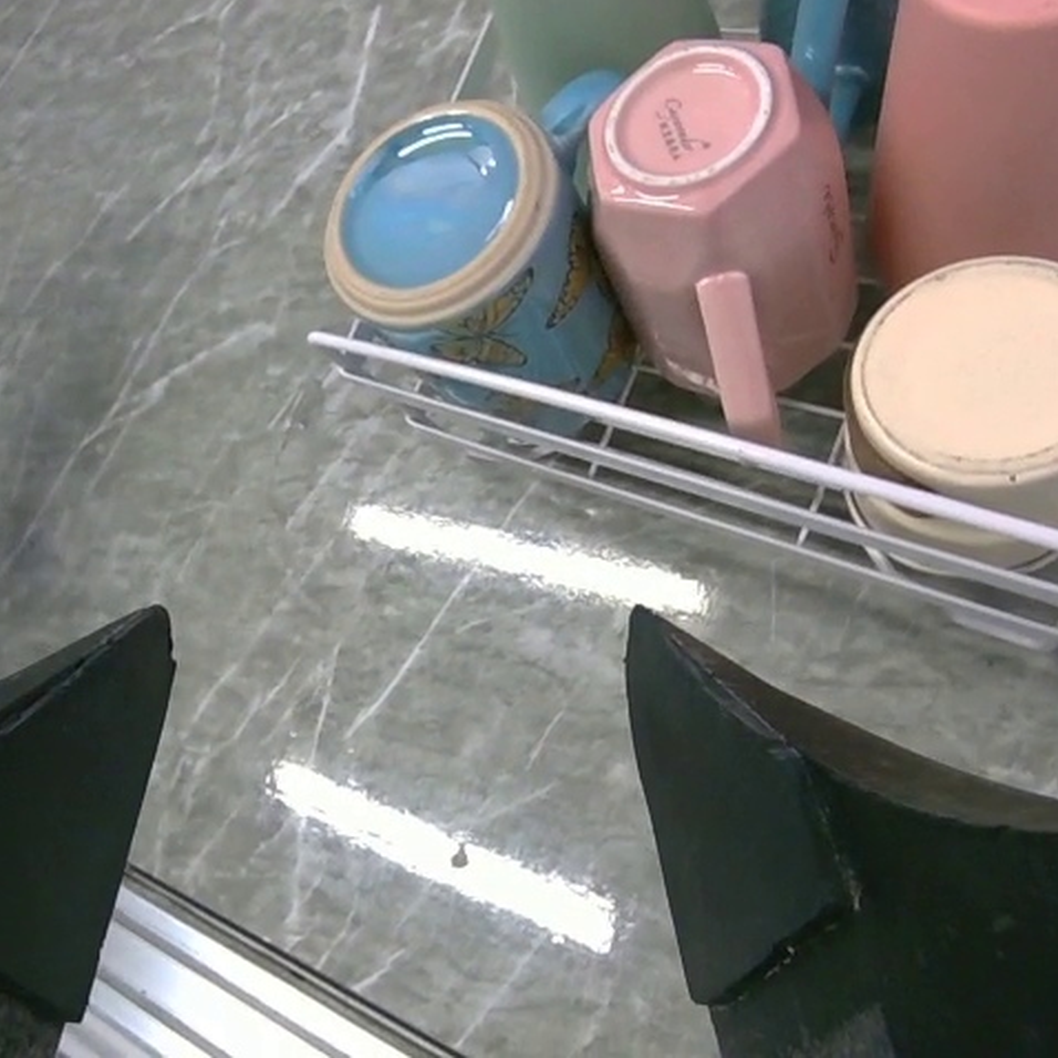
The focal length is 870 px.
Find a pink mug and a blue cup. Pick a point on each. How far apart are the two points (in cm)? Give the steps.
Pink mug: at (713, 149), depth ≈ 24.4 cm
Blue cup: at (459, 240), depth ≈ 26.8 cm
Difference in the image plane ≈ 7.3 cm
Depth difference = 26.8 - 24.4 = 2.4 cm
Straight-line distance = sqrt(difference in the image plane^2 + depth difference^2) = sqrt(7.3^2 + 2.4^2) = 7.7 cm
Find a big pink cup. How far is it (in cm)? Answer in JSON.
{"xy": [994, 149], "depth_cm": 22.8}
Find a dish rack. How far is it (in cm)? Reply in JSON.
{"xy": [758, 505], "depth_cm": 33.4}
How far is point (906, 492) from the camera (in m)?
0.215
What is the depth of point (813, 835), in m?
0.074
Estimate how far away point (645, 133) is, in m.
0.255
